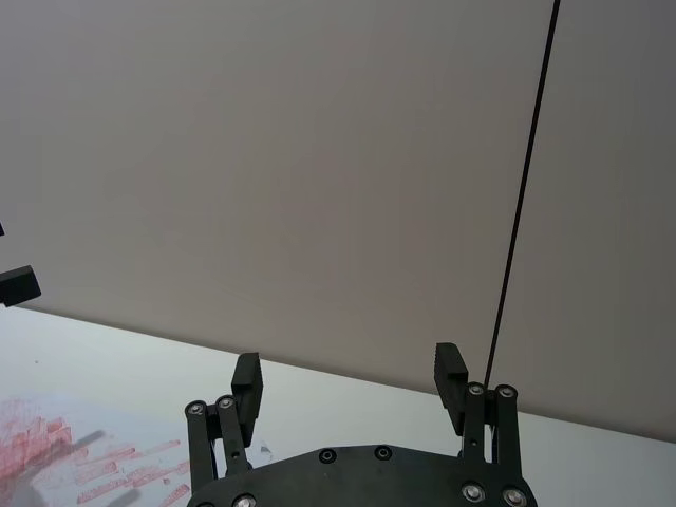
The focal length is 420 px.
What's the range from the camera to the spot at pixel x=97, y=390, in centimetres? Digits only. 44
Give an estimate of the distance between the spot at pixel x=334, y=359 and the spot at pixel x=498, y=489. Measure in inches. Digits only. 16
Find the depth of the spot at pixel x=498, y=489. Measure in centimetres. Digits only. 10
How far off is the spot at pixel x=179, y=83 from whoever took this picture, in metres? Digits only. 0.45
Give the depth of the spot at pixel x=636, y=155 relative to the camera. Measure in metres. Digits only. 0.37
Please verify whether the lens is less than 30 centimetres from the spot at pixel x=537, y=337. nope
